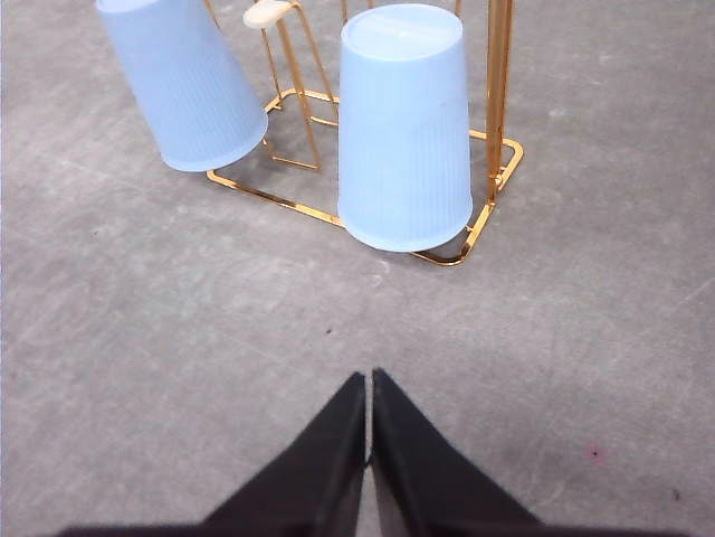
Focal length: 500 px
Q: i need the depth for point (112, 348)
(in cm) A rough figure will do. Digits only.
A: 32
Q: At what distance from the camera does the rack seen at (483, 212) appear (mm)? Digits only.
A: 346
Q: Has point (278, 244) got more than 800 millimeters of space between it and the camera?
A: No.
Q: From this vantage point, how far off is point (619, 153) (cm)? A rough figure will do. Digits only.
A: 37
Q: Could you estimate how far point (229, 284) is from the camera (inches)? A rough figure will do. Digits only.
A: 13
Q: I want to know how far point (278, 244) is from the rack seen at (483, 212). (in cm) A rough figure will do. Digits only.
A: 14
